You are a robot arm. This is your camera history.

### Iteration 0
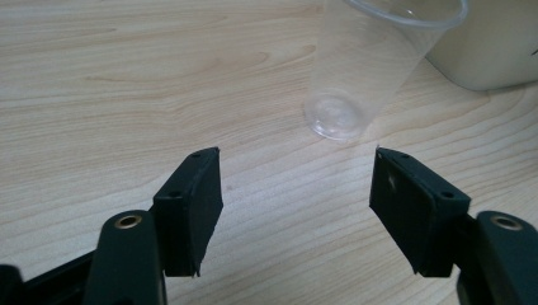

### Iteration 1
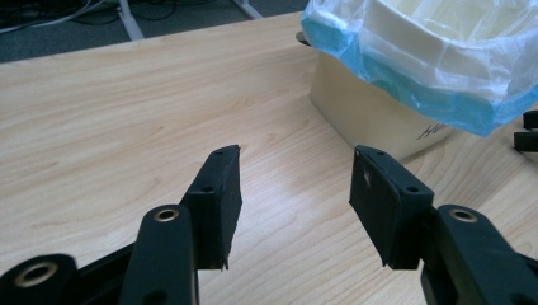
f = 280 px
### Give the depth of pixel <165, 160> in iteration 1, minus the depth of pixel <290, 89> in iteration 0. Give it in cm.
5.0 cm

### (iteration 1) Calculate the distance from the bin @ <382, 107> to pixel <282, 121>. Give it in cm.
11.3 cm

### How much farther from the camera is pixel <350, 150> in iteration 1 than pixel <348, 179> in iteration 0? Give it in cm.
13.0 cm

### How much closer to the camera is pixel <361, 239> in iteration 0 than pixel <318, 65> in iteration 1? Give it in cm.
16.0 cm

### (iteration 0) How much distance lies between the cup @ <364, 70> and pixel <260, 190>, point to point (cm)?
8.8 cm

